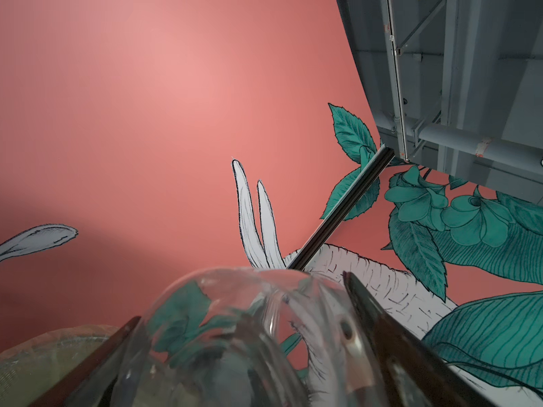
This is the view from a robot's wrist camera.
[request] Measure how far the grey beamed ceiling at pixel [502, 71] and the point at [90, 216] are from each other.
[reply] 365.0 centimeters.
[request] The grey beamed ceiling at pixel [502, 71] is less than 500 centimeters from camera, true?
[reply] Yes.
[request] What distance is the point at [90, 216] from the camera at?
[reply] 37.3 centimeters.
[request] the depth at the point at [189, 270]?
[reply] 56.0 centimeters.
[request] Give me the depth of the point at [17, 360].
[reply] 18.4 centimeters.
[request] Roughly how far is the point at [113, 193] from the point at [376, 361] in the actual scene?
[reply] 43.3 centimeters.
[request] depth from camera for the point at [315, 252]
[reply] 81.2 centimeters.
